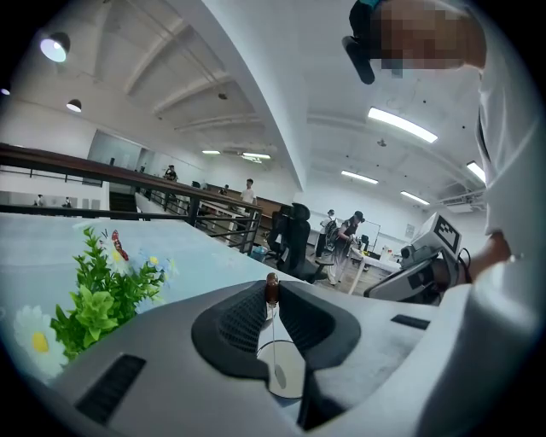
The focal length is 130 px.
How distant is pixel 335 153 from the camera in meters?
3.584

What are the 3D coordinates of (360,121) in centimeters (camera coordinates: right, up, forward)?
(191.9, 215.5, 212.0)

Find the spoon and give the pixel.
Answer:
(271, 294)

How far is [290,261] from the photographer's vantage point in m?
1.365

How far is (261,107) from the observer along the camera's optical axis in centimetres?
122.9

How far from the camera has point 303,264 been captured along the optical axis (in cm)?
130.6

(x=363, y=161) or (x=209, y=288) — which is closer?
(x=209, y=288)

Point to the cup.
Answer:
[288,375]

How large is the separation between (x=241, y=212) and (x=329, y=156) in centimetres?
347.8

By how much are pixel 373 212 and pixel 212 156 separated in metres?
7.929

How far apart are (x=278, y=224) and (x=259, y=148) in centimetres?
380.2

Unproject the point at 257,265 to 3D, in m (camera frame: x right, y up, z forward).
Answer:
(-0.072, -0.205, 0.549)

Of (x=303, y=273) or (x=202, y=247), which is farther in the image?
(x=303, y=273)

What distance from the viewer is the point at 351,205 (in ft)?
14.980

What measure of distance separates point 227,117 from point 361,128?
11.970 feet

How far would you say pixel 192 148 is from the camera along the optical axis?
5074mm

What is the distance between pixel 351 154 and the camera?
3353 mm

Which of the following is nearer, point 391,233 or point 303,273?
point 303,273

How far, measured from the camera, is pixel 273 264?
229.0 cm
